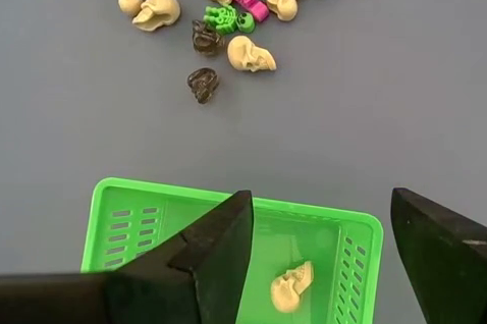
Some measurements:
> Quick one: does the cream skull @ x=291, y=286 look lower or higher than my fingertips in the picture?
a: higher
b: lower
b
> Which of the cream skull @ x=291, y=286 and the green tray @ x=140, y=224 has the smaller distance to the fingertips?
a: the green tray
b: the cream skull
b
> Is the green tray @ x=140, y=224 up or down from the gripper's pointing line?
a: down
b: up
a
